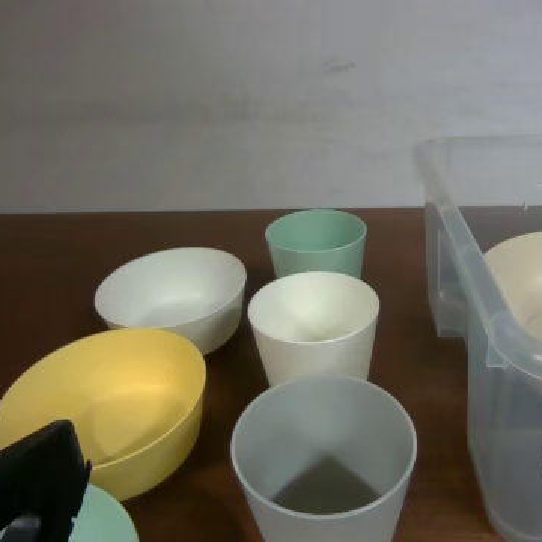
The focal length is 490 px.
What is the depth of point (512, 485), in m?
0.241
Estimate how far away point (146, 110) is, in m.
0.593
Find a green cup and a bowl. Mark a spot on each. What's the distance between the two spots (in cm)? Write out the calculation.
Green cup: pixel (318, 235), depth ≈ 41.1 cm
Bowl: pixel (118, 383), depth ≈ 34.3 cm
Gap across the image ≈ 17.7 cm
Depth gap = 41.1 − 34.3 = 6.8 cm
Distance = √(gap across the image² + depth gap²) = √(17.7² + 6.8²) = 19.0 cm
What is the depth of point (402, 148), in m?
0.591
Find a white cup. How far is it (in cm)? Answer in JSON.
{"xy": [312, 310], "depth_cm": 33.1}
